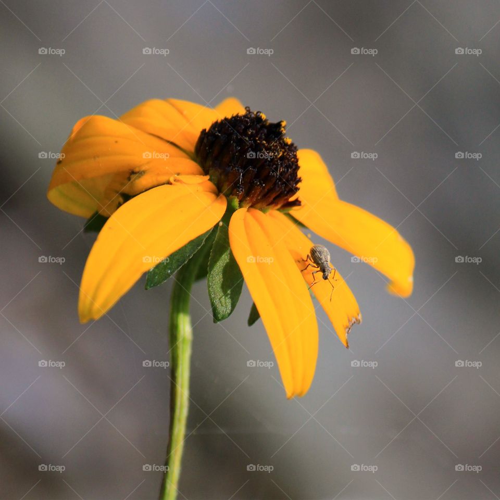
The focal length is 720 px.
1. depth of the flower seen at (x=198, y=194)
about 9.1 centimetres
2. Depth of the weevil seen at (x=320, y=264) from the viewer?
about 9.2 centimetres
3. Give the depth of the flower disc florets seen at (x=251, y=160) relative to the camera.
about 9.6 centimetres
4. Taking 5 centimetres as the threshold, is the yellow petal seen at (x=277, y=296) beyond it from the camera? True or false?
true
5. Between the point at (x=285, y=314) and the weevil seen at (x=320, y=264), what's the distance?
about 1.0 centimetres
